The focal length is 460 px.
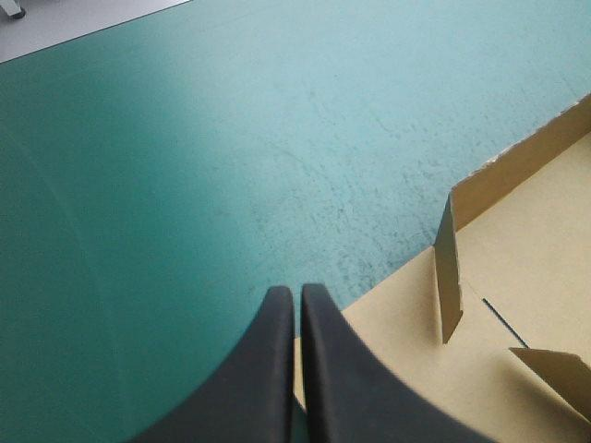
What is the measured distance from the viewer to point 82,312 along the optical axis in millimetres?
392

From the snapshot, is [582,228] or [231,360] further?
[582,228]

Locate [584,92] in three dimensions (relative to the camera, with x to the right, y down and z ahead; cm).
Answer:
(28.9, -10.5, 45.7)

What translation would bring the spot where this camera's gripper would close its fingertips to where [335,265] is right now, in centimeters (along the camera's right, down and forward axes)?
(3.6, 2.6, 27.6)

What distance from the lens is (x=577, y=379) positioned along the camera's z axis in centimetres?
27.1

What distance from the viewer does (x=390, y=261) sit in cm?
39.5

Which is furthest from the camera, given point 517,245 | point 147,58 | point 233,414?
point 147,58

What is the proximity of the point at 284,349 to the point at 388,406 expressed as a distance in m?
0.025

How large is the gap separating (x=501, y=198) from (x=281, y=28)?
0.996ft

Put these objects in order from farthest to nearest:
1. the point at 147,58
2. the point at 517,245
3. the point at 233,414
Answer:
the point at 147,58, the point at 517,245, the point at 233,414

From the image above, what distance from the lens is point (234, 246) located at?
410 millimetres

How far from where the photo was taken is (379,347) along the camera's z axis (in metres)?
0.343

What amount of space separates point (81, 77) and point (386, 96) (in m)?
0.333

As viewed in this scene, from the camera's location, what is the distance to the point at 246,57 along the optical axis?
1.664 ft

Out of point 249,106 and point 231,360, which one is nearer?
point 231,360

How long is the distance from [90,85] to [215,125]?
15.3 centimetres

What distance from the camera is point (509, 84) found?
1.534 feet

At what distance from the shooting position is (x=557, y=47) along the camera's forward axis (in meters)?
0.484

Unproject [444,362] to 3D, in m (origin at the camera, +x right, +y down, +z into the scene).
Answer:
(0.110, 0.118, 0.331)

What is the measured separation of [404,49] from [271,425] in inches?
19.41

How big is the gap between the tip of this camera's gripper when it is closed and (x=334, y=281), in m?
0.275

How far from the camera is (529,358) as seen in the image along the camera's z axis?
0.300 meters

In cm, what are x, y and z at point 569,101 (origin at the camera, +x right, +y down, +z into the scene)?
(27.3, -9.6, 45.4)

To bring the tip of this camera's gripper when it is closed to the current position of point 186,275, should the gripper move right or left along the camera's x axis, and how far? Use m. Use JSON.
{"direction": "left", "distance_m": 0.094}

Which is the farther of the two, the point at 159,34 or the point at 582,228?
the point at 159,34

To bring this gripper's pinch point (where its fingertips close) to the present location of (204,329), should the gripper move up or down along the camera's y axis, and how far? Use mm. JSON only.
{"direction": "down", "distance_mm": 77}

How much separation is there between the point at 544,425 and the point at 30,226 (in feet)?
1.476
